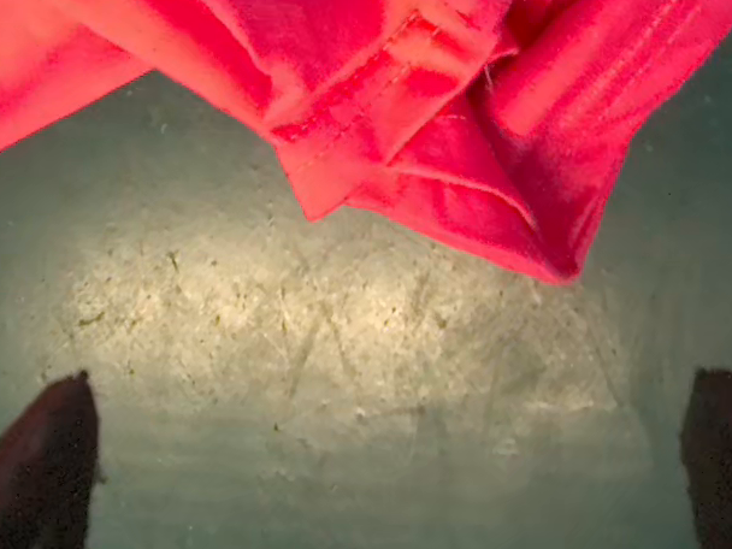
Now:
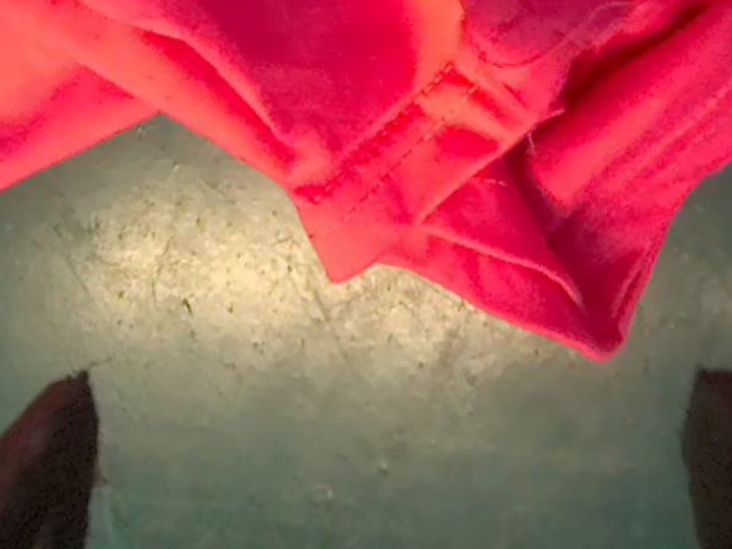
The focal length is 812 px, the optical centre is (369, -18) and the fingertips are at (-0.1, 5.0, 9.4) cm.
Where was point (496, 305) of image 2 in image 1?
[458, 231]
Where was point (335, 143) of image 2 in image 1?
[309, 78]
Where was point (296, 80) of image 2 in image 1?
[272, 9]
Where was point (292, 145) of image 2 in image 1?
[269, 74]
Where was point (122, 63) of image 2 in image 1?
[114, 17]
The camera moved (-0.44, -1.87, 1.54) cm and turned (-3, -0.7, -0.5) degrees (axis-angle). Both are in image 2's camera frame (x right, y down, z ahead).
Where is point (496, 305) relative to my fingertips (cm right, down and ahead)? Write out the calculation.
In image 1: (458, 231)
Lens distortion: small
Without the rotation = (458, 231) rotated by (3, 0.7, 0.5) degrees = (465, 186)
Parallax in y = 186 − 305 = -119 px
Pixels from centre = 186 − (-18) = 204 px
Depth = (focal length × move down − pixels from centre × move ahead) / parallax = (812 × (-1.87) − 204 × 1.54) / (-119) = (-1518.44 − 314.16) / (-119) = -1832.6 / (-119) = 15.4 cm
Right of the camera ≈ 2.4 cm
Down from the camera ≈ 5.7 cm
From the fingertips = (right, down, depth) − fingertips = (2.4, 5.7, 15.4) − (-0.1, 5.0, 9.4) = (2.5, 0.7, 6.0) cm
Between the fingers? no
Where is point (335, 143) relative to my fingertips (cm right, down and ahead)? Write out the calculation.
In image 1: (309, 78)
Lens distortion: small
Without the rotation = (309, 78) rotated by (3, 0.7, 0.5) degrees = (319, 35)
Parallax in y = 35 − 143 = -108 px
Pixels from centre = 35 − (-18) = 53 px
Depth = (focal length × move down − pixels from centre × move ahead) / parallax = (812 × (-1.87) − 53 × 1.54) / (-108) = (-1518.44 − 81.62) / (-108) = -1600.06 / (-108) = 14.8 cm
Right of the camera = (x − centre x) × depth / focal length = (335 − 369) × 14.8 / 812 = -0.6 cm
Down from the camera = (y − centre y) × depth / focal length = (143 − (-18)) × 14.8 / 812 = 2.9 cm
From the fingertips = (right, down, depth) − fingertips = (-0.6, 2.9, 14.8) − (-0.1, 5.0, 9.4) = (-0.5, -2.1, 5.4) cm
Between the fingers? no
